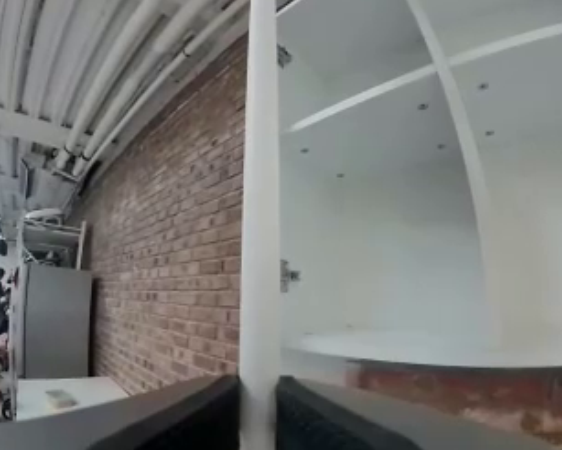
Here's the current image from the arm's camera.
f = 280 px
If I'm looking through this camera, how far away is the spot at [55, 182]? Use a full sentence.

Measured from the camera, the spot at [55, 182] is 2.68 m away.

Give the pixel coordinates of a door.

[262, 145]

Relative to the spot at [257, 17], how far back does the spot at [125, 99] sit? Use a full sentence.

With the spot at [257, 17] set to zero depth, the spot at [125, 99] sits at 1.37 m.

